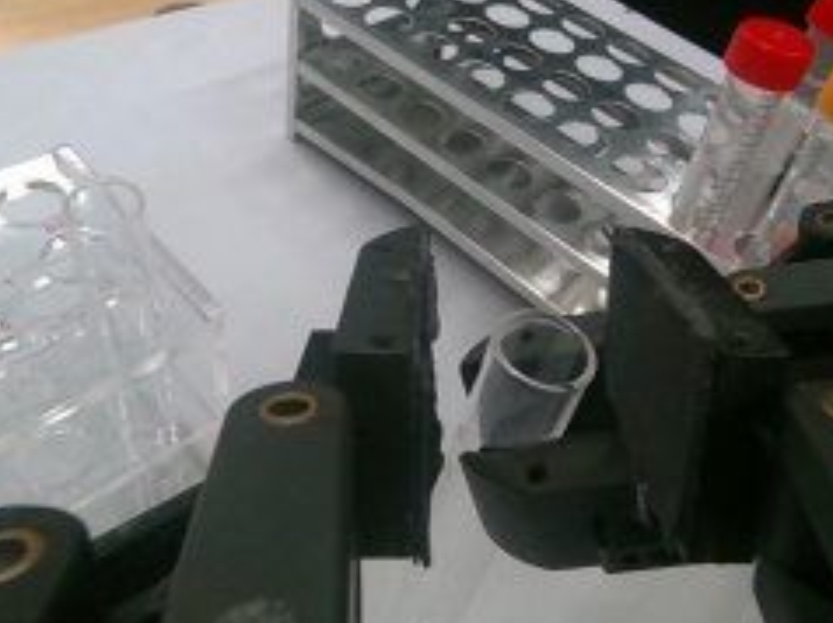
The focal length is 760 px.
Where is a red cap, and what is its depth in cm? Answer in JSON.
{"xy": [771, 50], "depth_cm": 19.3}
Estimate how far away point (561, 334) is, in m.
0.131
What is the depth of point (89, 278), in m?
0.182
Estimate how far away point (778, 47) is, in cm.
19.4
